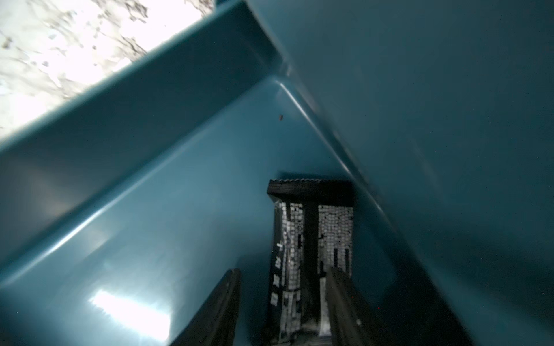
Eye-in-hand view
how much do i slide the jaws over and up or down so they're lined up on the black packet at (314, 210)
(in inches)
right by 0.7, then up by 1.1
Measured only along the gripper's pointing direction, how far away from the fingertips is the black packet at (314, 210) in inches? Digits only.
0.7
